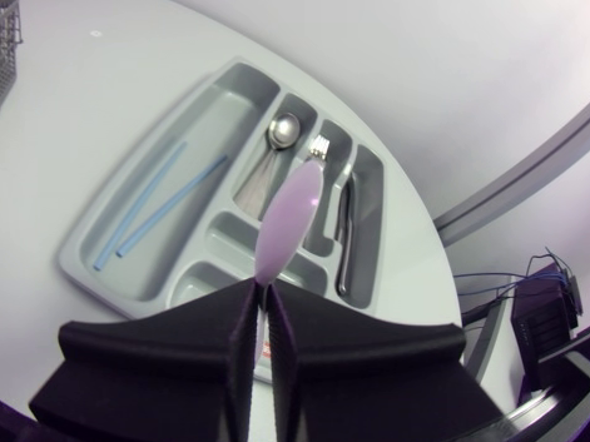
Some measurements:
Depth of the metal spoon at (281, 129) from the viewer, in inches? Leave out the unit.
15.1

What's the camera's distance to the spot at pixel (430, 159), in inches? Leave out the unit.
28.4

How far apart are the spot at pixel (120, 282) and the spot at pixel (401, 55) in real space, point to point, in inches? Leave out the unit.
25.8

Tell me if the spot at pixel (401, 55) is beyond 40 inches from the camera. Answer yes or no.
no

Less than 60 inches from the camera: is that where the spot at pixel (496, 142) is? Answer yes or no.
yes

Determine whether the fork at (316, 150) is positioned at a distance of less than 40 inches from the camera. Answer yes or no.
yes

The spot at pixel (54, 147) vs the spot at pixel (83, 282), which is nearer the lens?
spot at pixel (83, 282)

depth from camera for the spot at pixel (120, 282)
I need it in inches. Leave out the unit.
7.9

